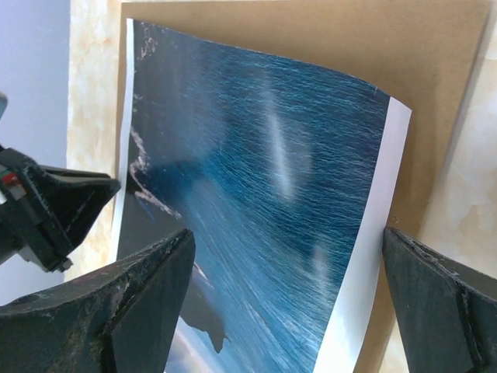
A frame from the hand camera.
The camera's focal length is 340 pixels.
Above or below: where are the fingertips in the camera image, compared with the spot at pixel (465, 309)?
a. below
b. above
b. above
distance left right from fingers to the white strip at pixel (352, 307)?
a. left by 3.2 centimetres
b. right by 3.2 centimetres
b. right by 3.2 centimetres
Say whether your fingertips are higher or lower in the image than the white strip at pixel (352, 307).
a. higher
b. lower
a. higher
